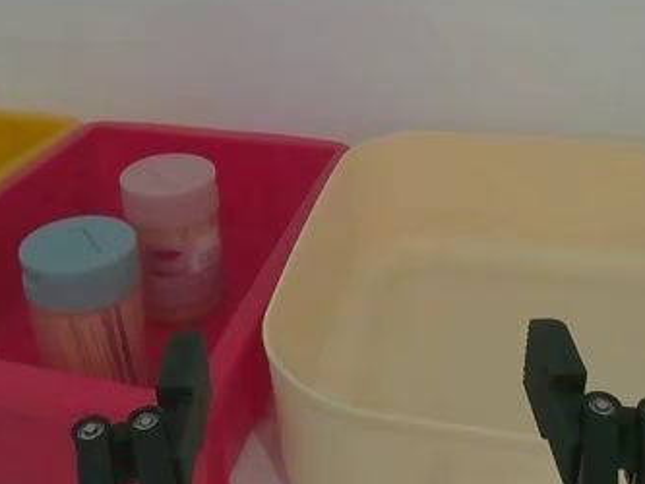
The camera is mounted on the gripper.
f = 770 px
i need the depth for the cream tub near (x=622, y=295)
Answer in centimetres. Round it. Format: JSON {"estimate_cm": 41}
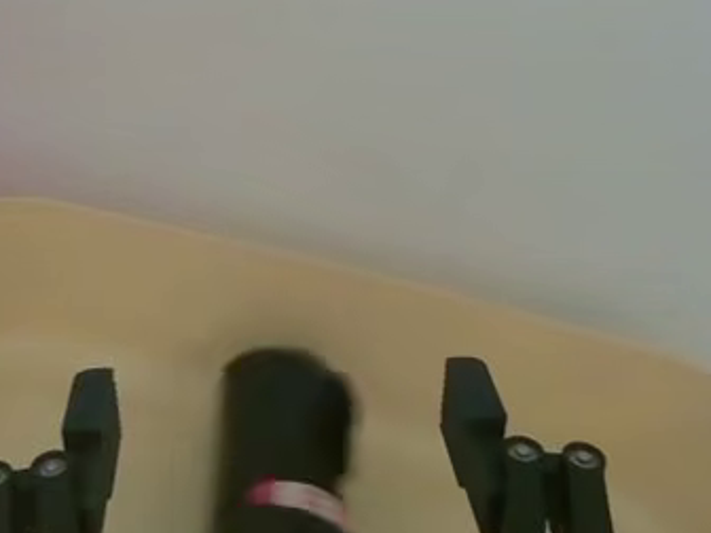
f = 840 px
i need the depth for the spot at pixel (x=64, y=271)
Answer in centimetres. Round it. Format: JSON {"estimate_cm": 32}
